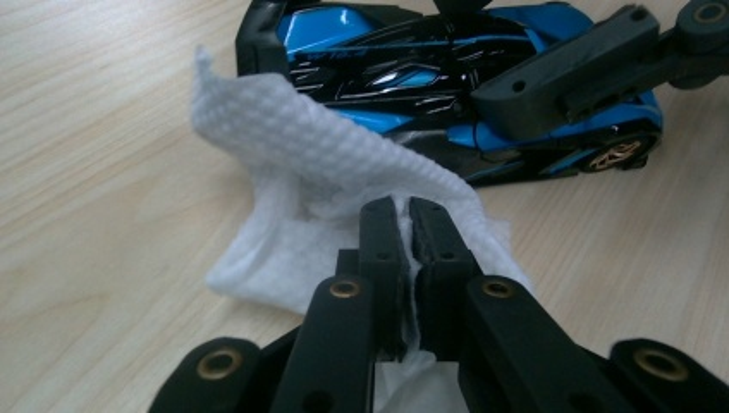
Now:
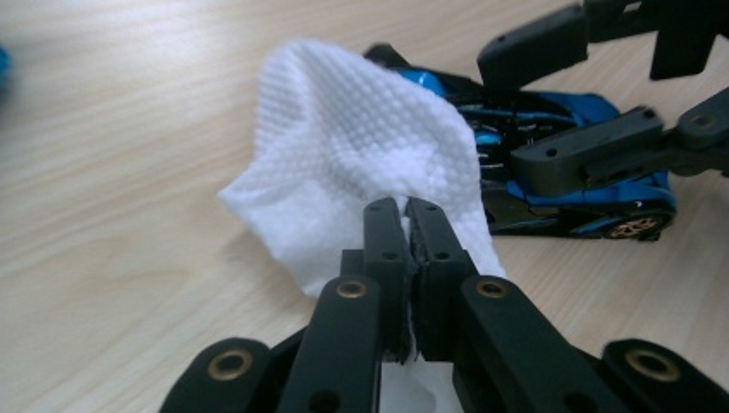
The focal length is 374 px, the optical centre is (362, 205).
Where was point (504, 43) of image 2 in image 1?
out of view
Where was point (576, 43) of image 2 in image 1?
moved
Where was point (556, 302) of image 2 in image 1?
[547, 253]
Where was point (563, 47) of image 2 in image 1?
moved
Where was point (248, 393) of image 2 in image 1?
on the gripper
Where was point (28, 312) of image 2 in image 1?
out of view
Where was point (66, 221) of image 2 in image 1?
out of view
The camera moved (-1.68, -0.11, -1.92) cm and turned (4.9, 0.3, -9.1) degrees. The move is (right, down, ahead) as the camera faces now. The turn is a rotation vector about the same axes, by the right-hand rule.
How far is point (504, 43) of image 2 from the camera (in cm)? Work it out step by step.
Match in image 1: out of view, so can't triangulate
Estimated depth ≈ 14.1 cm
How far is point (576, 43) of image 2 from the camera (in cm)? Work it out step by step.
Match in image 1: it moved, so can't triangulate
Estimated depth ≈ 14.0 cm
